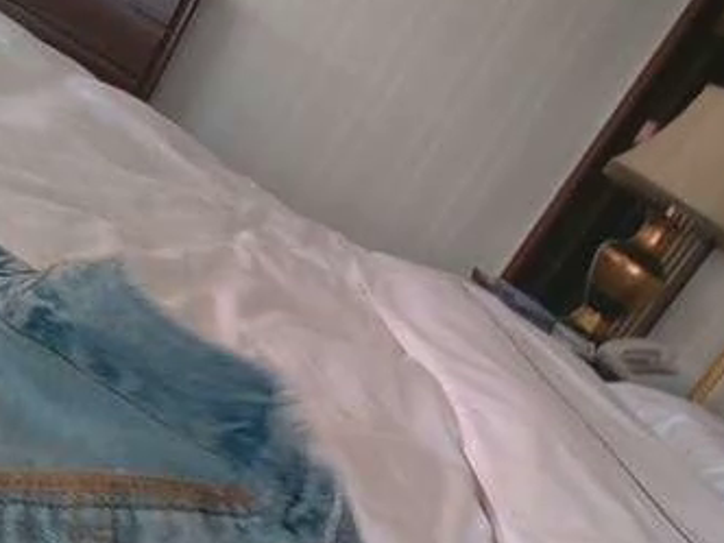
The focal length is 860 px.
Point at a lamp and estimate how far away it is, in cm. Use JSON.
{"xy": [701, 169], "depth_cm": 210.9}
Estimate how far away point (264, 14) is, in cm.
310.9
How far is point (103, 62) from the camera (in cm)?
267.5
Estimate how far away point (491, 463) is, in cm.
71.0
